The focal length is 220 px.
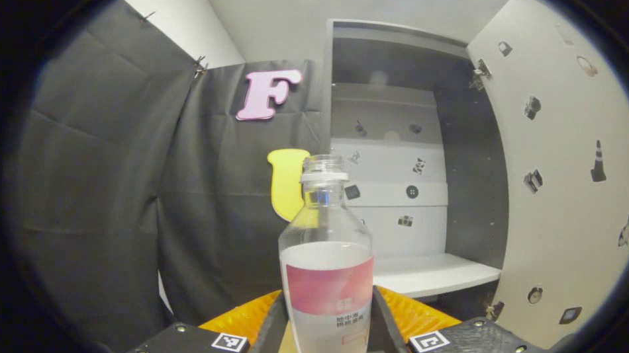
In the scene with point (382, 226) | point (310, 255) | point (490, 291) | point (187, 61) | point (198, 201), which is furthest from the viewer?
point (187, 61)

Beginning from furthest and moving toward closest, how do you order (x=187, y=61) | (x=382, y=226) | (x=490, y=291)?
(x=187, y=61) → (x=382, y=226) → (x=490, y=291)

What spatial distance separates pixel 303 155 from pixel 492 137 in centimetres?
64.1

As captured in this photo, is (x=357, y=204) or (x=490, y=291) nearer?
(x=490, y=291)

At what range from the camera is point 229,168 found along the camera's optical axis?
2.701ft

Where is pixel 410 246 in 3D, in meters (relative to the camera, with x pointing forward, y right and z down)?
(0.533, 0.273, 0.228)

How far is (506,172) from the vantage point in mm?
304

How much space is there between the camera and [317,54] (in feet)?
7.00

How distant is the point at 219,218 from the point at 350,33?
82.9 centimetres

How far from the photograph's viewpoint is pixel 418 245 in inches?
20.95

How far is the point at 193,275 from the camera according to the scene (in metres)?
0.71

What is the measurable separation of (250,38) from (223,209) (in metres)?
2.31

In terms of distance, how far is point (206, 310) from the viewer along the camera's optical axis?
68.7cm

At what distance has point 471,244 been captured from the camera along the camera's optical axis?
0.41 m

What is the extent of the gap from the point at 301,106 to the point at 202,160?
51.4 cm

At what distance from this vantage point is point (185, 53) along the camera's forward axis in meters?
0.89

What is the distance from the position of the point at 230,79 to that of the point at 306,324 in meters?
1.22

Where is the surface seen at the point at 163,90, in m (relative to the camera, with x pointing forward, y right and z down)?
(0.790, -0.775, -0.500)

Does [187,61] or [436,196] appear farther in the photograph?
[187,61]

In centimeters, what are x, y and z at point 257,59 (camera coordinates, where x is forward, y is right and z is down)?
(226.8, -76.0, -170.3)

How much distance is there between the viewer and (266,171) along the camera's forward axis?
32.03 inches

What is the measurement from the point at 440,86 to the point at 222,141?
0.90 meters

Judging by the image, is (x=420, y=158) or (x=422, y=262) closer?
(x=422, y=262)
